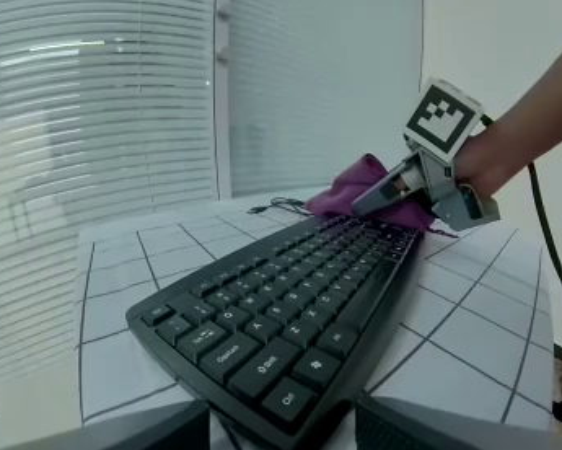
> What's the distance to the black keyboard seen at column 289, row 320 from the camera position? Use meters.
0.135 meters, roughly.
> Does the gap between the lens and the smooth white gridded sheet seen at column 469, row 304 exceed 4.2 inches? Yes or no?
yes
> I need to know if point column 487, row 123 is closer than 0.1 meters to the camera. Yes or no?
no
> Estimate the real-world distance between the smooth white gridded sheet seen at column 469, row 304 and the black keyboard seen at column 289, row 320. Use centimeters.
About 17.6 centimeters apart.
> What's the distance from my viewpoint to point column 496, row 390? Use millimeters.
The depth is 94 millimeters.
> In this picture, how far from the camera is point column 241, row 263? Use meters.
Looks like 0.203 meters.
